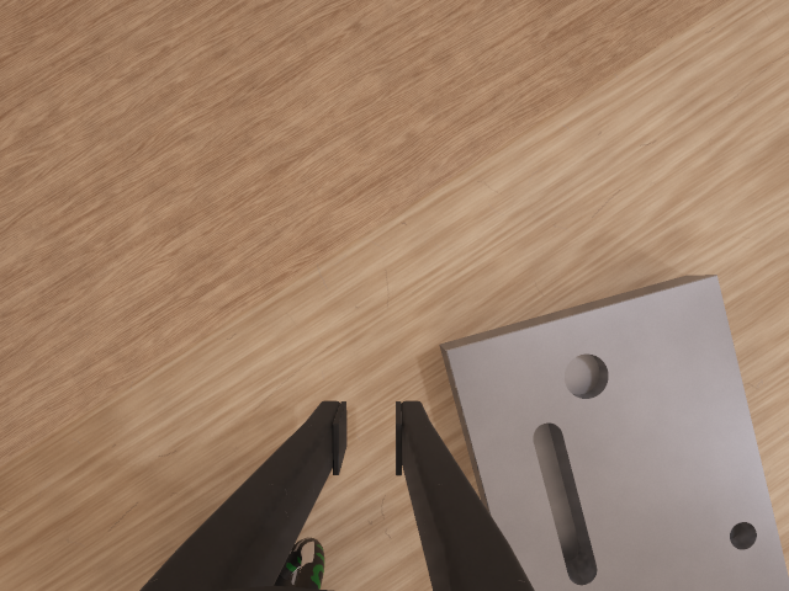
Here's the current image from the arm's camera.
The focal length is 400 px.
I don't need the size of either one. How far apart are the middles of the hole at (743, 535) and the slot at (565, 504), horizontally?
About 96 mm.
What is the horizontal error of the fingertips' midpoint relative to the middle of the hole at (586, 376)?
About 108 mm.
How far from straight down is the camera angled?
About 3°.
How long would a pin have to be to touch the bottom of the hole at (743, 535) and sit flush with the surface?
About 9 mm.
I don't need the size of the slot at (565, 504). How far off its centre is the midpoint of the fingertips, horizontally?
About 110 mm.
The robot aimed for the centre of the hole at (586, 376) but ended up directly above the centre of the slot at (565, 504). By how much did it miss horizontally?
About 66 mm.
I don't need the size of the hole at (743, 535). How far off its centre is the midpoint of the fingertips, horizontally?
About 204 mm.
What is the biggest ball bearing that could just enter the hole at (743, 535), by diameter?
About 15 mm.
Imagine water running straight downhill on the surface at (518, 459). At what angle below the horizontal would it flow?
About 0°.
